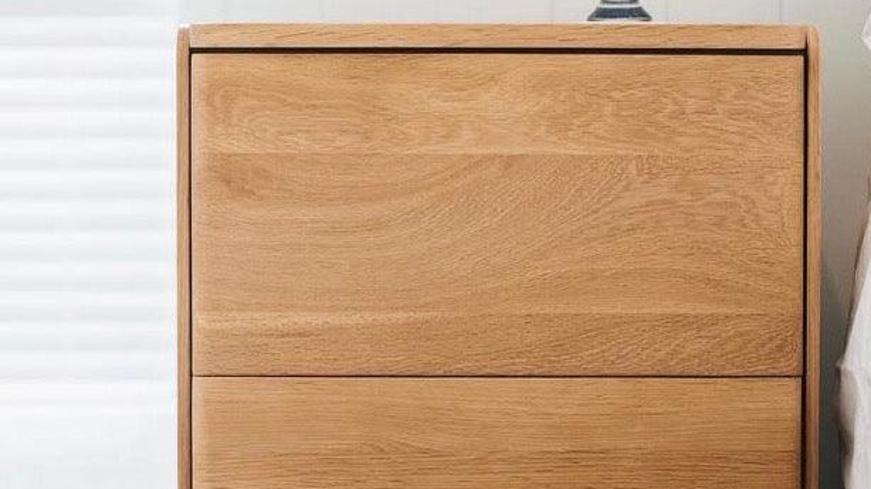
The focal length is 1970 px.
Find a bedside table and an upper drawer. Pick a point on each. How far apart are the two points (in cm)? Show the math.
Bedside table: pixel (497, 359), depth ≈ 147.9 cm
Upper drawer: pixel (497, 214), depth ≈ 147.8 cm
Difference in the image plane ≈ 10.9 cm
Depth difference = 147.9 - 147.8 = 0.1 cm
Distance = √(difference in the image plane² + depth difference²) = √(10.9² + 0.1²) = 10.9 cm
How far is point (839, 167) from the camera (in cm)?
185.9
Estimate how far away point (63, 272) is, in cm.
196.0
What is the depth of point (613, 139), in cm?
147.8
